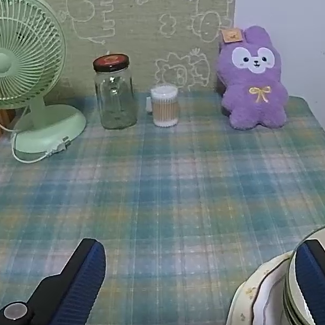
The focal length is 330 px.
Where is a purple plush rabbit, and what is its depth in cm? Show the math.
Pixel: (255, 82)
Endpoints: (219, 83), (280, 74)
Apparent size = √((280 − 219)² + (83 − 74)²) = 62 px
True size ≈ 12.8 cm
Distance from the camera = focal length × true size ÷ apparent size = 330 × 12.8 ÷ 62 = 68.1 cm
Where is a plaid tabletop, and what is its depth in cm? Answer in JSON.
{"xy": [170, 199], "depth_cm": 50.1}
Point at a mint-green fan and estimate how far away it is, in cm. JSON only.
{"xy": [10, 61], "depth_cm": 44.4}
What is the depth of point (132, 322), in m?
0.337
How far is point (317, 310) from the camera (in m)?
0.088
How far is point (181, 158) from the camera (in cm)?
58.5
